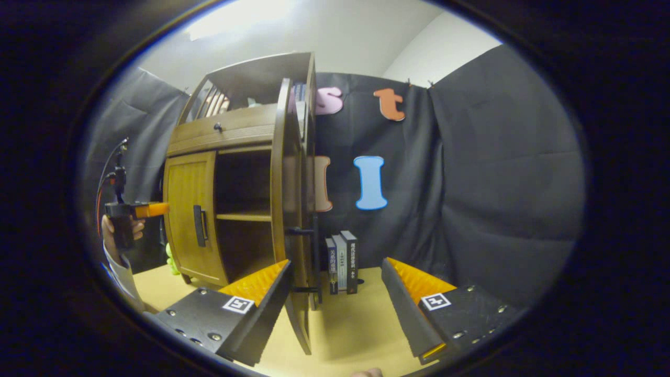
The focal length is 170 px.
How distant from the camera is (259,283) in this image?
0.097 m

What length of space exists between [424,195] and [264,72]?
1162 mm

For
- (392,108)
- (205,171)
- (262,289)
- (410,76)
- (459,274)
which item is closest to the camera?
(262,289)

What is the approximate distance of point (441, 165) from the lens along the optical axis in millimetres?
840

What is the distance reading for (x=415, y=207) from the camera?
833mm

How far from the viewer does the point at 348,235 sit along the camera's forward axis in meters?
0.608

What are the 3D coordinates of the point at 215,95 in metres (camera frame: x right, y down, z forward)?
(-0.692, -0.632, 0.617)

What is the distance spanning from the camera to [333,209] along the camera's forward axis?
2.750ft

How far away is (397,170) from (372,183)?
0.166 m

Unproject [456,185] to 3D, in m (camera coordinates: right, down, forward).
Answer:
(0.649, -0.043, 0.743)

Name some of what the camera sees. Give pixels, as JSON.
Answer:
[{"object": "pale wooden table", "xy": [345, 324]}]

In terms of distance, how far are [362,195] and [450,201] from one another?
0.508 metres

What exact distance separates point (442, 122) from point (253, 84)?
1166 mm

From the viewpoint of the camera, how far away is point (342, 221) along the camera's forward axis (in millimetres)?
839

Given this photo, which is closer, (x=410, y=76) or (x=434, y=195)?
(x=434, y=195)

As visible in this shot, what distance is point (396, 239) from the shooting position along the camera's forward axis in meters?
0.846

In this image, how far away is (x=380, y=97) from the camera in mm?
878

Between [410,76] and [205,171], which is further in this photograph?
[410,76]
